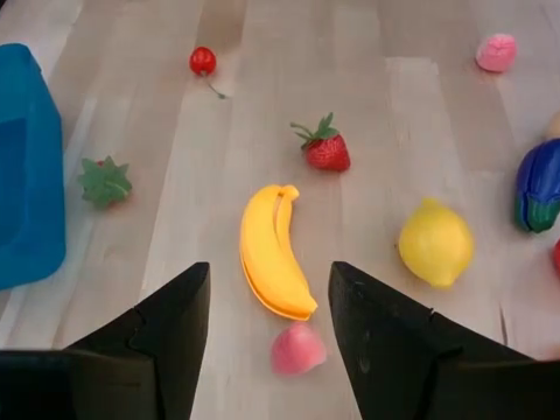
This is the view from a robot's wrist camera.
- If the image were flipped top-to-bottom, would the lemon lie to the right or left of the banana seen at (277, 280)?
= right
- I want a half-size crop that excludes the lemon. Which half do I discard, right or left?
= right
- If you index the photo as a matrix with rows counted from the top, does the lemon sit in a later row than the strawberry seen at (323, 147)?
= yes
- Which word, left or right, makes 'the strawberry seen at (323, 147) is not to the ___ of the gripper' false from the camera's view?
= right
